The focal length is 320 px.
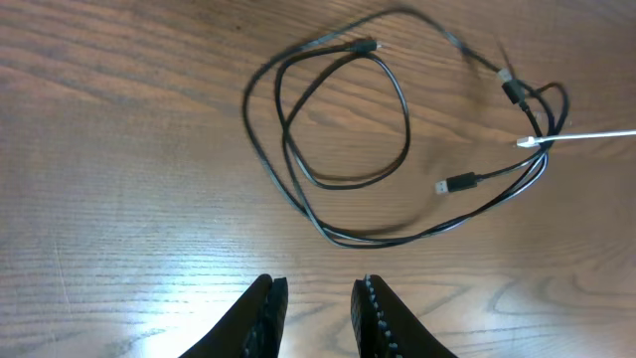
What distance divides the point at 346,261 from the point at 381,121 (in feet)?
0.489

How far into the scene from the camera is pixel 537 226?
44.5cm

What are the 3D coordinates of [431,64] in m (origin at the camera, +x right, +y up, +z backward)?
(0.121, 0.125, -0.349)

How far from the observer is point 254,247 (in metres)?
0.299

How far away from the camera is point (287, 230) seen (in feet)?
1.015

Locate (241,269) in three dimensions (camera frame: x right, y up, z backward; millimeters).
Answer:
(-73, -83, -297)

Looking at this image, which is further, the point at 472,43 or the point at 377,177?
the point at 472,43

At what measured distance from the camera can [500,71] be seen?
387mm

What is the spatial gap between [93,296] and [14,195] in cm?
9.4

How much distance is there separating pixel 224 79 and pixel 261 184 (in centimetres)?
9.6

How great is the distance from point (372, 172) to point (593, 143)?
14.87 inches

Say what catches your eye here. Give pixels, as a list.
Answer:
- black cables [338,149]

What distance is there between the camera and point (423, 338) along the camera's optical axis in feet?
0.201

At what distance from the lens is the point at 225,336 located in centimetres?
6.1

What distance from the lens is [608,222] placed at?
50.9 centimetres

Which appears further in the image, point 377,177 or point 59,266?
point 377,177

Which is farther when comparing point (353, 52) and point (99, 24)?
point (353, 52)

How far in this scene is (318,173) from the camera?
0.315m
